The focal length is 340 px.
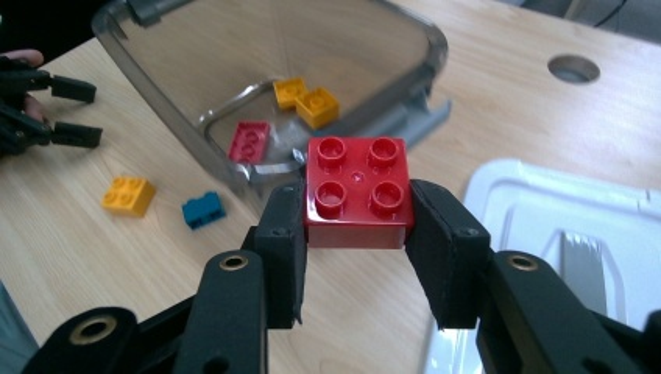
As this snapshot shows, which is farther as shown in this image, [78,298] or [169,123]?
[78,298]

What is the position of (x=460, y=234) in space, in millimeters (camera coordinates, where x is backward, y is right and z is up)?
(-68, 27, -9)

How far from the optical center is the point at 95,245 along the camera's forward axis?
29.3 centimetres

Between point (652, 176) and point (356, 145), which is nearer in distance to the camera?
point (356, 145)

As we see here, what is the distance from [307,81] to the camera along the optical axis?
0.371 meters

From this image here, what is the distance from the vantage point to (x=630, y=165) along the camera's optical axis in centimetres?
29.0

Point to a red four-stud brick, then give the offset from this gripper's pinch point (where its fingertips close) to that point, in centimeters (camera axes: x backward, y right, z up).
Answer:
(359, 190), offset (2.1, -0.1, 0.7)

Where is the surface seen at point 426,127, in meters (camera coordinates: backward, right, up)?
(-0.182, 0.052, 0.033)

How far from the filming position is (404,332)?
23.2 cm

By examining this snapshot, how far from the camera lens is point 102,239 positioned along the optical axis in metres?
0.296

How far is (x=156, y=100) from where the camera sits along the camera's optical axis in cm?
19.3

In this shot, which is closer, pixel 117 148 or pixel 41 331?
pixel 41 331

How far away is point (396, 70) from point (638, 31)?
1.588 m

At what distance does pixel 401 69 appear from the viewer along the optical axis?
24.7 centimetres

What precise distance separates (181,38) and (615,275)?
401mm

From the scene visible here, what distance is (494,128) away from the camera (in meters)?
0.326

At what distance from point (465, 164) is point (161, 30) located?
29.6 cm

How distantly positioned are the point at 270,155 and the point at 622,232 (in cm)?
29.4

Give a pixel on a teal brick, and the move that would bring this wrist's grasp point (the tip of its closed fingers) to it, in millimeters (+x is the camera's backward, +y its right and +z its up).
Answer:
(203,209), offset (-172, -115, -10)

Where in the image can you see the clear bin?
(180,117)

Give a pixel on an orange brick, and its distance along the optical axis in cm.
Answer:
(128, 194), 29.2 cm
